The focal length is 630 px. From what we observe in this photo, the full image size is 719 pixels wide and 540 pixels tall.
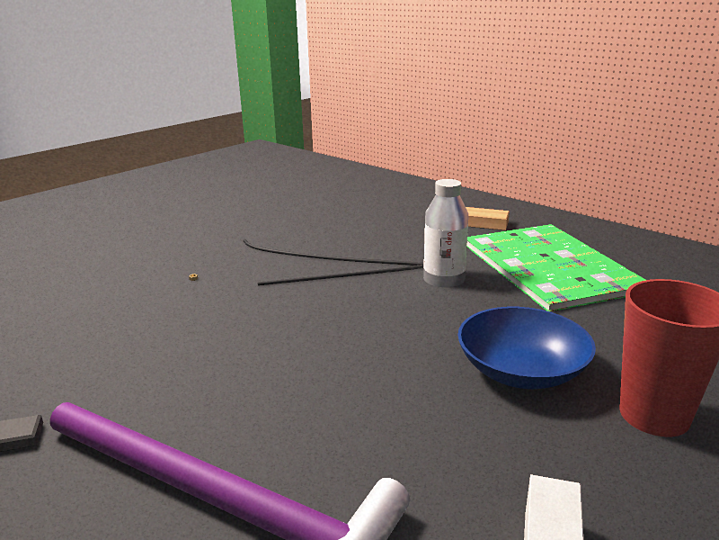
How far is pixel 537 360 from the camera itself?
61.5 cm

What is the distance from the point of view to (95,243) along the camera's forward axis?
3.005 feet

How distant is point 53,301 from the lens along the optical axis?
0.75m

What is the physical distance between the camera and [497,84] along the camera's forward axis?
3.987 ft

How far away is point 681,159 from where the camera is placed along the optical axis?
103.4cm

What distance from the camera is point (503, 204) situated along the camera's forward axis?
1.04m

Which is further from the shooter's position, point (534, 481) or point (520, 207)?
point (520, 207)

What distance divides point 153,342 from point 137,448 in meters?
0.20

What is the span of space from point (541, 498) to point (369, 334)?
0.29 metres

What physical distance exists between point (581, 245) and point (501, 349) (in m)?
0.29

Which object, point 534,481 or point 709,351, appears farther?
point 709,351

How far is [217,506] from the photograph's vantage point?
44.6 centimetres

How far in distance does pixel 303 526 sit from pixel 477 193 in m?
0.78

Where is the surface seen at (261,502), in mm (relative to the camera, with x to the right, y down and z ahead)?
(-67, 159, 428)

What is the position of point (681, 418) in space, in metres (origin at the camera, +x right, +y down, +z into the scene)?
(0.261, 0.120, 0.508)

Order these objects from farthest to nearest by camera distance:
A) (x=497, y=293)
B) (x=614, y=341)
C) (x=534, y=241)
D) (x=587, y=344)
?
(x=534, y=241), (x=497, y=293), (x=614, y=341), (x=587, y=344)

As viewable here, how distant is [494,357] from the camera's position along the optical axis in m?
0.62

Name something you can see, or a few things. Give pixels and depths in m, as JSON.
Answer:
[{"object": "bowl", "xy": [526, 346], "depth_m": 0.636}, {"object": "book", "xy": [554, 266], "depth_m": 0.792}, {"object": "bottle", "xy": [446, 236], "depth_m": 0.740}]
